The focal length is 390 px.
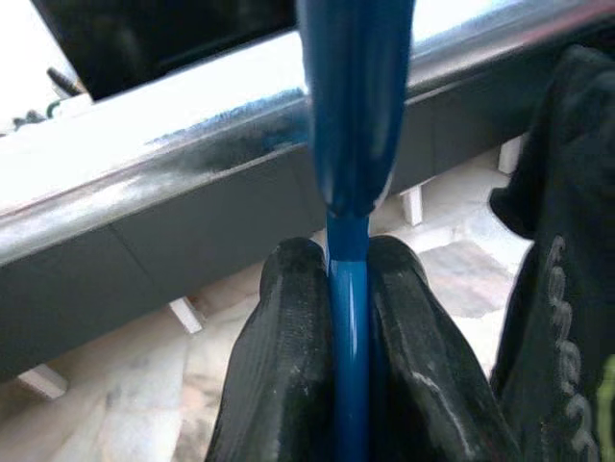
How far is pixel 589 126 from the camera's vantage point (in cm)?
18.2

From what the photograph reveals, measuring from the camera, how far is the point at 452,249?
1150mm

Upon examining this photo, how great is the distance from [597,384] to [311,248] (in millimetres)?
226

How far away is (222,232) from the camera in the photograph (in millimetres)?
883

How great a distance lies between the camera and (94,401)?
101.9cm

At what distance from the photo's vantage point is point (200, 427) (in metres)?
0.905

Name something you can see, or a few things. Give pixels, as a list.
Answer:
- blue hanger [351,115]
- silver rail [174,165]

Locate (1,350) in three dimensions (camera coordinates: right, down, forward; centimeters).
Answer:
(-66.8, 26.1, 84.0)

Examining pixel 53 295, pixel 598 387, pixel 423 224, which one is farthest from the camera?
pixel 423 224

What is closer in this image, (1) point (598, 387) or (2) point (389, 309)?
(2) point (389, 309)

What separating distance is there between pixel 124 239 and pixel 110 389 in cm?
48.9

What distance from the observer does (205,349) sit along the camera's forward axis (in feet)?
3.489

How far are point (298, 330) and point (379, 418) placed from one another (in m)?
0.022

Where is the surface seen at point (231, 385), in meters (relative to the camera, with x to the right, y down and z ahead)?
(-0.012, 0.024, 0.061)

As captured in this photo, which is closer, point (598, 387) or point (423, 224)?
point (598, 387)

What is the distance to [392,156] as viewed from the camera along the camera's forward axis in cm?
6.6

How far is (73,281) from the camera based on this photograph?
818 millimetres
